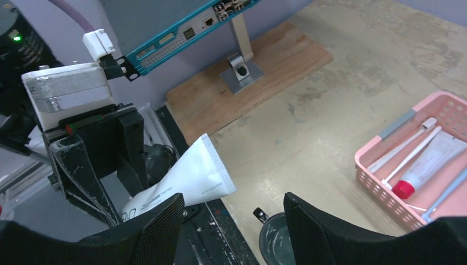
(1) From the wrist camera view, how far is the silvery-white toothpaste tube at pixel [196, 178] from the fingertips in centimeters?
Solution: About 4.6cm
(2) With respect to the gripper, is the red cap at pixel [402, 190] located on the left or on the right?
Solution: Right
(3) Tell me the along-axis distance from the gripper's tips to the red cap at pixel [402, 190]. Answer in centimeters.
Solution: About 14.8cm
